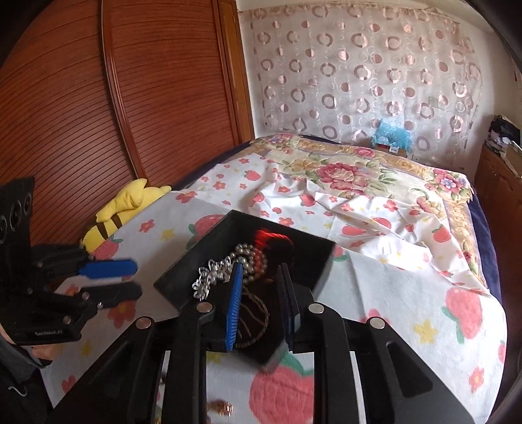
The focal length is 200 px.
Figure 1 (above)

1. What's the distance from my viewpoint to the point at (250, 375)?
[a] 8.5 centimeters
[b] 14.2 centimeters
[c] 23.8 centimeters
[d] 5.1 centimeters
[b]
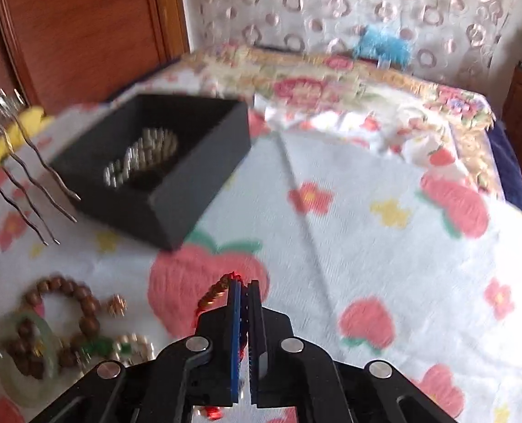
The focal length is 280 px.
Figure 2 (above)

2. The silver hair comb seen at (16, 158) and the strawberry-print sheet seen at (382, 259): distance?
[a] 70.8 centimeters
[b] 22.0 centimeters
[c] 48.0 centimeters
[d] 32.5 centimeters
[c]
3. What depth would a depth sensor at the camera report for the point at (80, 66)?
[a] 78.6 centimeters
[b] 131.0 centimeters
[a]
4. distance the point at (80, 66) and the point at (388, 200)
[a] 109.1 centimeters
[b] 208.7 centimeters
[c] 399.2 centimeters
[a]
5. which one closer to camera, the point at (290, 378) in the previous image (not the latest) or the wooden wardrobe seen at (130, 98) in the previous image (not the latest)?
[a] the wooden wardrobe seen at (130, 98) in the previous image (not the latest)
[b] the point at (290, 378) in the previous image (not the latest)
[b]
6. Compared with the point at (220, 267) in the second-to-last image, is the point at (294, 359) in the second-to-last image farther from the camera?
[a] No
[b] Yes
[a]
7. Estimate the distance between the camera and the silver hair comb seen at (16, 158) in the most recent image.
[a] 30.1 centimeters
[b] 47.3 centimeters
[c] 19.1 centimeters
[a]
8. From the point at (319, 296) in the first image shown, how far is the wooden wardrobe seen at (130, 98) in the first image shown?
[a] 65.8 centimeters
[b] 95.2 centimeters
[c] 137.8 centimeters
[b]
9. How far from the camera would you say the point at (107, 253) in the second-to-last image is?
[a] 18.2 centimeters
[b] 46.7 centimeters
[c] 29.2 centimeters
[c]
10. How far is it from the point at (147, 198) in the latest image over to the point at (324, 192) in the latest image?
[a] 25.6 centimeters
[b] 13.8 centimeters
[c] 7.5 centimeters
[b]
